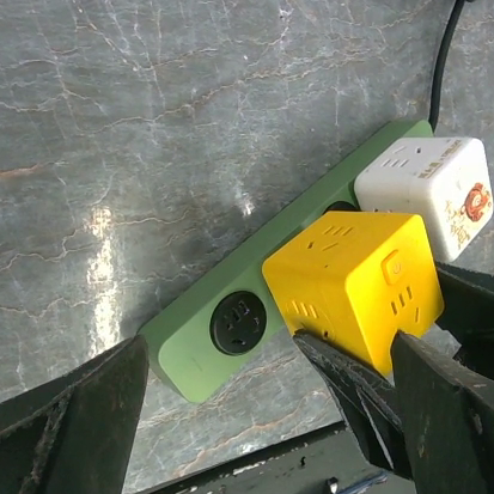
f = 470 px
If a box is put right beside the green power strip on its left-hand side in the picture, is it horizontally closer to the yellow cube at (354,280) than the green power strip is? no
To approach the yellow cube at (354,280) from the side facing the green power strip, do I come in from the left or right, in the camera view? left
